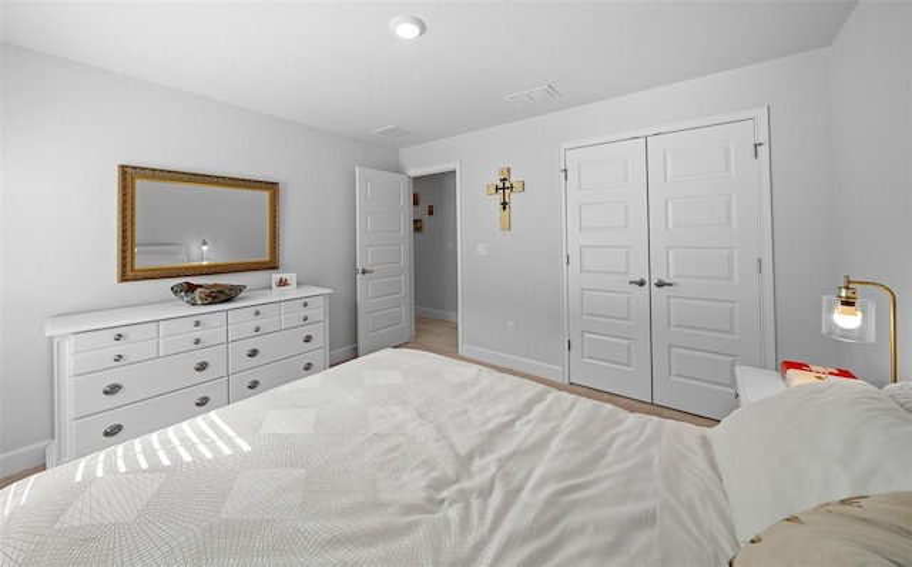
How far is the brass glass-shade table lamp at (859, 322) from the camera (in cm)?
135.1
